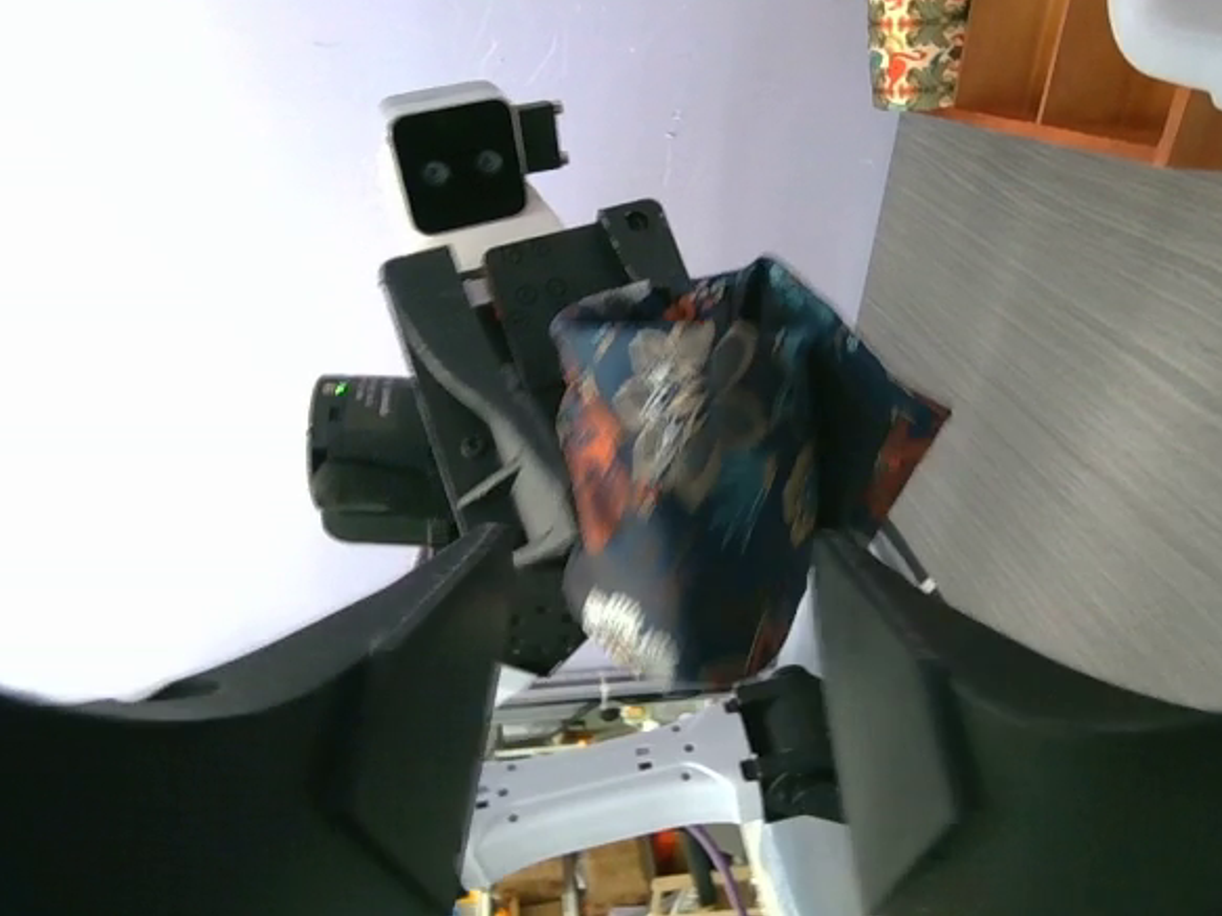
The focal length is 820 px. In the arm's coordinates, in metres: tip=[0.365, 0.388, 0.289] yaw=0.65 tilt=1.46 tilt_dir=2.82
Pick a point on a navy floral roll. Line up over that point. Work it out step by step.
Navy floral roll: pixel (734, 426)
Where the gripper would land: (760, 535)
Gap right in the picture: about 0.008 m (measured in the arm's xy plane; from this camera angle, the point appears left of the landing spot)
Gap up in the picture: about 0.019 m
Picture right, in the arm's axes = (cos(yaw), sin(yaw)) = (cos(0.65), sin(0.65)) = (0.796, 0.605)
Picture up, in the arm's axes = (-sin(yaw), cos(yaw)) = (-0.605, 0.796)
Move = gap right * picture right + gap up * picture up = 0.008 * (0.796, 0.605) + 0.019 * (-0.605, 0.796) = (-0.005, 0.020) m
New position = tip + move = (0.365, 0.388) + (-0.005, 0.020) = (0.360, 0.408) m
Length of the move = sqrt((-0.005)^2 + 0.020^2) = 0.021 m
Lined up to begin with (within 0.02 m)? 0.021 >= 0.02, so no
